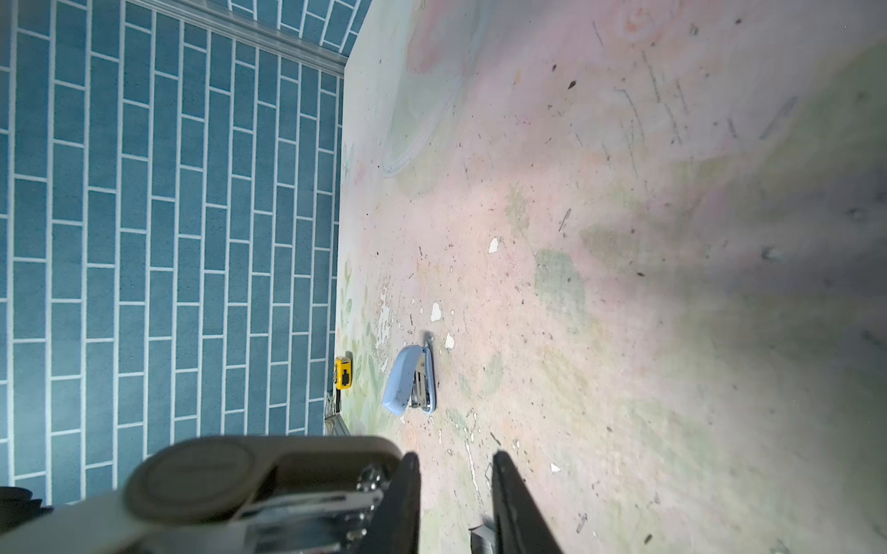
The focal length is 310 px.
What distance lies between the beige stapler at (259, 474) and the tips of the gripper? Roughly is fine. 5 cm
